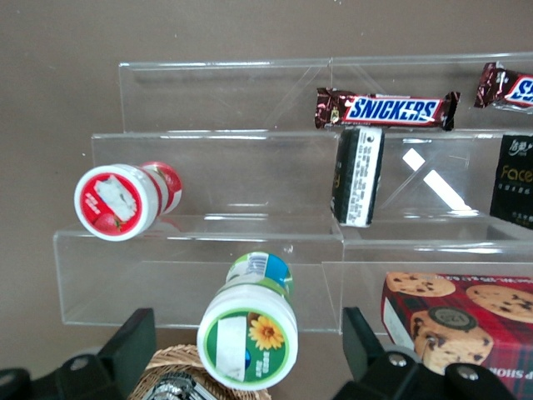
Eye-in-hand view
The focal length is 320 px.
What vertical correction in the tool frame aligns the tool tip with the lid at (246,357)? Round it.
For the arm to point straight at the lid at (246,357), its up/down shift in the gripper's frame is 0.03 metres down.
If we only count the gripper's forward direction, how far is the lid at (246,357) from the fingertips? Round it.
In the gripper's forward direction, the gap from the tips to the lid at (246,357) measures 0.01 metres.
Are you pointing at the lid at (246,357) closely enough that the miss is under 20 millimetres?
no
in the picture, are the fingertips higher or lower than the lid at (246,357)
In the picture, the fingertips appear higher than the lid at (246,357).
